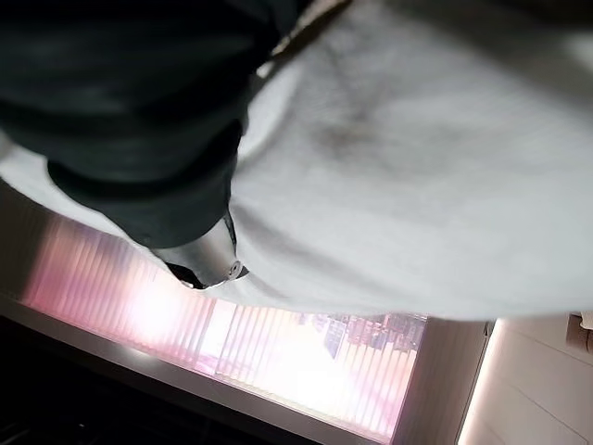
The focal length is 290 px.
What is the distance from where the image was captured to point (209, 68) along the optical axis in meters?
0.060

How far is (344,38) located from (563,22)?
0.161 ft

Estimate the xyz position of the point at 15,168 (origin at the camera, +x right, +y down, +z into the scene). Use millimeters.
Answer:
(-119, -31, 130)

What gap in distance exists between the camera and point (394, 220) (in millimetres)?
84

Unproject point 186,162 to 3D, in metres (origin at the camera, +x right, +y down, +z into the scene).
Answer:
(-0.024, -0.019, 0.074)

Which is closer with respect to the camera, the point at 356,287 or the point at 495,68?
the point at 495,68

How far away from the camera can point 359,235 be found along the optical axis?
0.294 ft

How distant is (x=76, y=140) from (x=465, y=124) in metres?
0.087

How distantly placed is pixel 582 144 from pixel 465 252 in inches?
1.50

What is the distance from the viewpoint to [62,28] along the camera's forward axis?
0.044 metres

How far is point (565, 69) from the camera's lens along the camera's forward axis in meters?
0.067

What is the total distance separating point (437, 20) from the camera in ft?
0.204

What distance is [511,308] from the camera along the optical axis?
0.328 feet

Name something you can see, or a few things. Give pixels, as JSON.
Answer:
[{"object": "pale panelled wall", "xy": [537, 388]}]

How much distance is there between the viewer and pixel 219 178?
0.267 ft

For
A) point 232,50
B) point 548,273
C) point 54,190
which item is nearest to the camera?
point 232,50

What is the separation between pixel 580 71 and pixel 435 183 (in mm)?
45

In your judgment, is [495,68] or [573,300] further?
[573,300]
